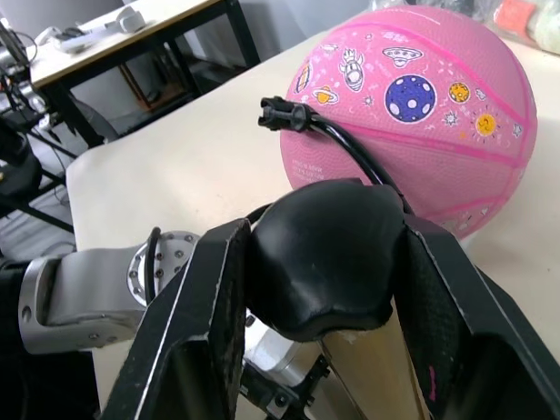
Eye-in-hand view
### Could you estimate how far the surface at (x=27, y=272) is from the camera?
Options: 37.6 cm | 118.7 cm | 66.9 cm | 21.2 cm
21.2 cm

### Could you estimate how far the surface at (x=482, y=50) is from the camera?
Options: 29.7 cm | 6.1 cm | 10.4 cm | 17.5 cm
17.5 cm

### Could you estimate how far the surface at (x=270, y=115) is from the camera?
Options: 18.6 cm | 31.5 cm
18.6 cm

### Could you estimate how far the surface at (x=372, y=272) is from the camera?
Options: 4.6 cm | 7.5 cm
7.5 cm

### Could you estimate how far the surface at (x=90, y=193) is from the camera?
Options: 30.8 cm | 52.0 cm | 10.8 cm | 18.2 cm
52.0 cm

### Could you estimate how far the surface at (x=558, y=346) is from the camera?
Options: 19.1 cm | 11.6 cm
19.1 cm

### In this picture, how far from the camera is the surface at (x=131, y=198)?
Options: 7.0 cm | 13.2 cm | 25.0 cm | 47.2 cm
47.2 cm

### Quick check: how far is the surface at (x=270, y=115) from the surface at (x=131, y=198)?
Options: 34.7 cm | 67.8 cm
34.7 cm

